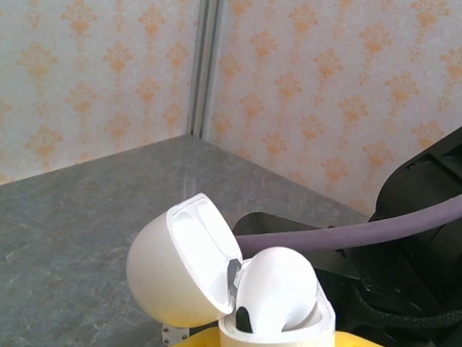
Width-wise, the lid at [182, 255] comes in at 2.5 centimeters.
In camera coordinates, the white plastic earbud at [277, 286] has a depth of 7.4 centimeters.
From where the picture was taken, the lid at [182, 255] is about 7.6 centimeters away.
